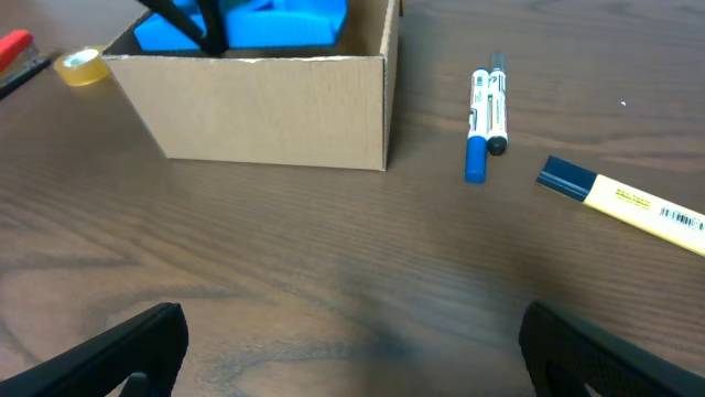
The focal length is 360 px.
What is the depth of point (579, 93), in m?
0.328
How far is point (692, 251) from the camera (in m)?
0.223
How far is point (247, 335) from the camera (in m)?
0.211
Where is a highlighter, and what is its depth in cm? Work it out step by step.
Position in the image: (659, 216)
Endpoints: (620, 218), (633, 188)
Size in the image = √((633 − 620)² + (218 − 188)²) = 33 px
Physical size ≈ 2.2 cm
Depth = focal length × physical size / size in the image = 360 × 2.2 / 33 = 24.0 cm
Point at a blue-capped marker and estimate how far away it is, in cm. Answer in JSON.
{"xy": [476, 156], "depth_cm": 26.9}
